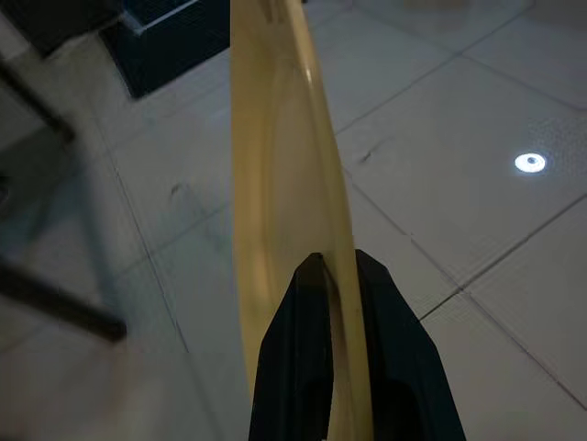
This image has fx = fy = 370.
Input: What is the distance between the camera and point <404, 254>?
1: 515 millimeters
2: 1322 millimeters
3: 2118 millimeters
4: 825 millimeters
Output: 4
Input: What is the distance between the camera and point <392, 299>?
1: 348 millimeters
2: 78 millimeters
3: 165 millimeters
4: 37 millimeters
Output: 2
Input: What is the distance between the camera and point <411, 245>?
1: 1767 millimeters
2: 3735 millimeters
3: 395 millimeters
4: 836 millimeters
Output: 4
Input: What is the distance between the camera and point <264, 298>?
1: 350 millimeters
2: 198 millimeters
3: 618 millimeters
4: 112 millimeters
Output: 2
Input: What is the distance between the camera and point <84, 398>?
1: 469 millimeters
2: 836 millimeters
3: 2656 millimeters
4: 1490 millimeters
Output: 2
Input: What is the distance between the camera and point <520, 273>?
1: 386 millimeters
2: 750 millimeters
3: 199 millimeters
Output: 2
